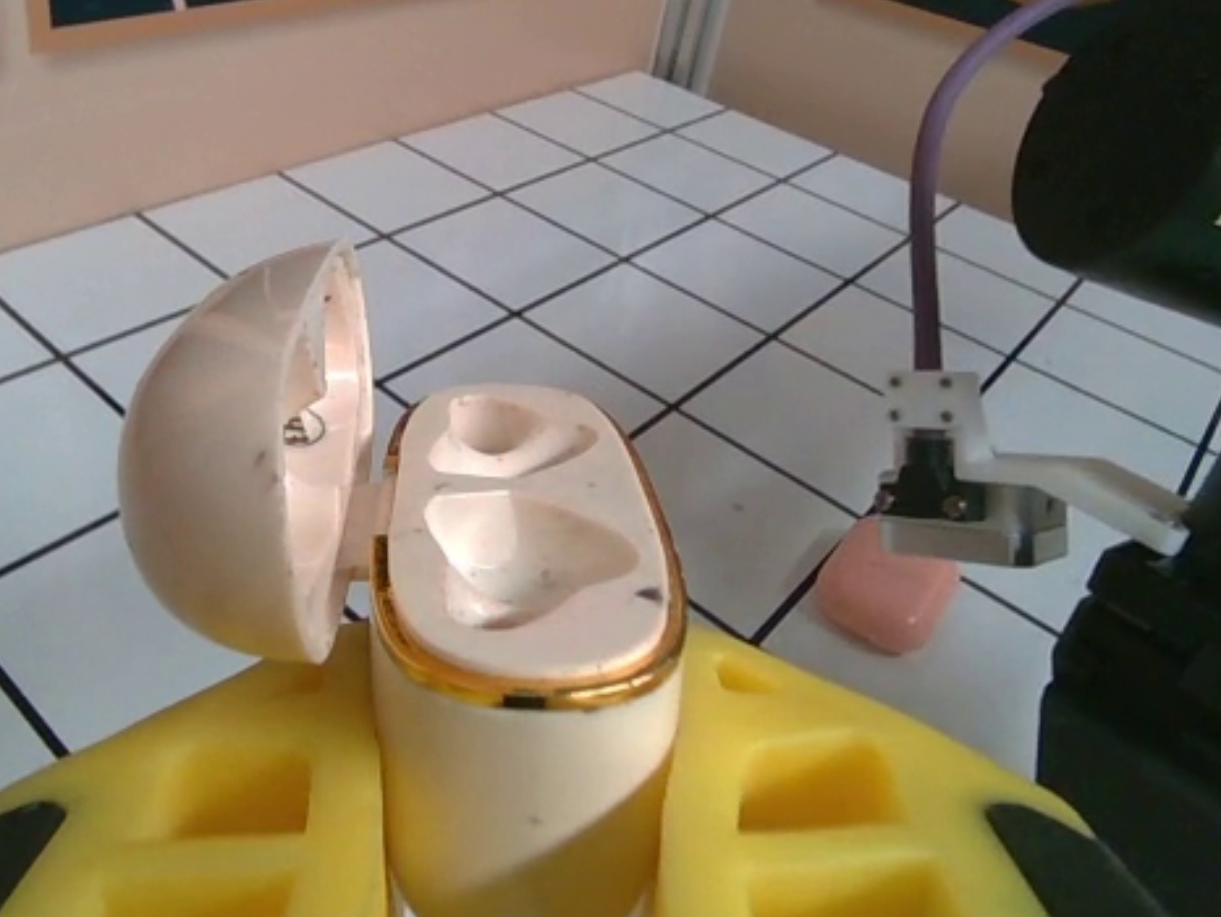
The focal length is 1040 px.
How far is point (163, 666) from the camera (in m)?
0.336
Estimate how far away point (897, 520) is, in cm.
27.8
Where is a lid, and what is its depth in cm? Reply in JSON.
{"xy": [244, 441], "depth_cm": 6.8}
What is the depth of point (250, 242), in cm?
57.0
